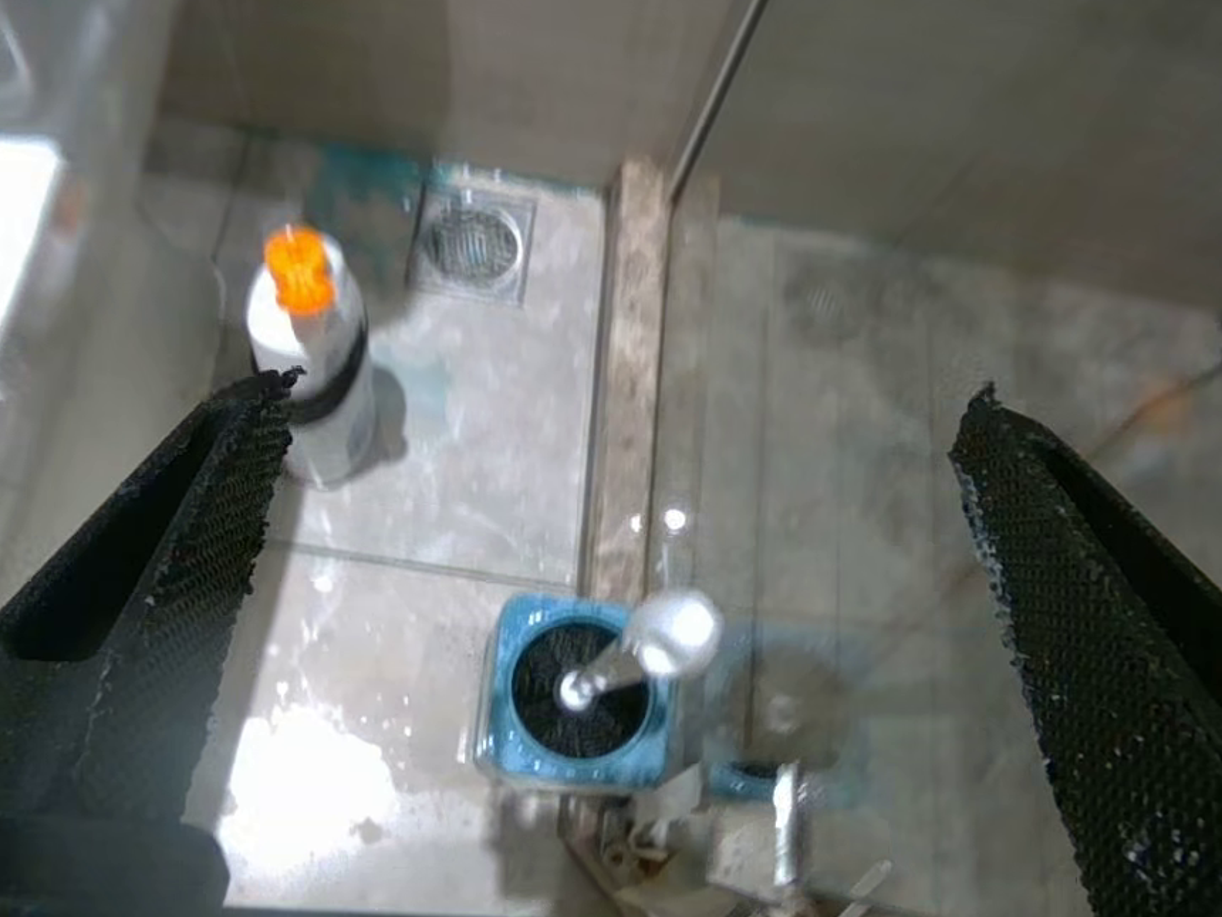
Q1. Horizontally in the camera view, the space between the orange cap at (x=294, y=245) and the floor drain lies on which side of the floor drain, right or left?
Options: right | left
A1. left

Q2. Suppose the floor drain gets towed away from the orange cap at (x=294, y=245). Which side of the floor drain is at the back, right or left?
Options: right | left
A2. left

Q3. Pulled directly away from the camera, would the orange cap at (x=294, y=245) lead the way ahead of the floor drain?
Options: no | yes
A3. no

